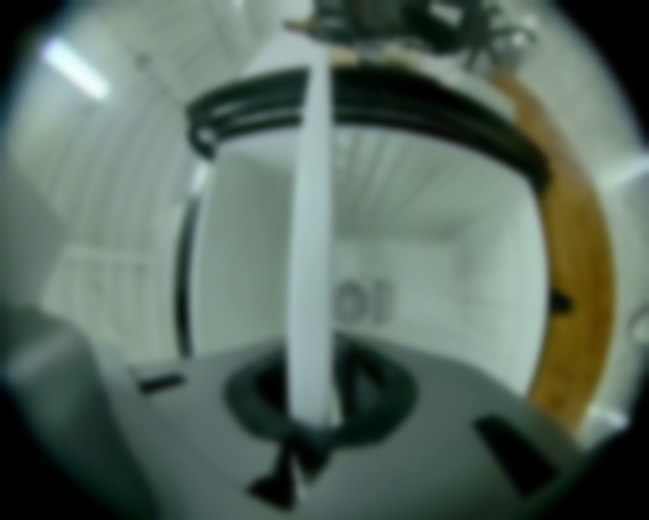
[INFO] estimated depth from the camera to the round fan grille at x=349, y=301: 29.8 cm
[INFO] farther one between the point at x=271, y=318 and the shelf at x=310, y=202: the point at x=271, y=318
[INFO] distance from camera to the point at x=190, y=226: 11.7 cm
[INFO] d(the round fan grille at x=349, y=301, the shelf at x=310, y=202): 26.4 cm
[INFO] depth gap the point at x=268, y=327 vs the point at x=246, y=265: 5.0 cm
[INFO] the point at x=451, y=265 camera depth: 29.9 cm
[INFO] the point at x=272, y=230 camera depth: 24.7 cm
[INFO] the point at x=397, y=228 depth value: 31.4 cm
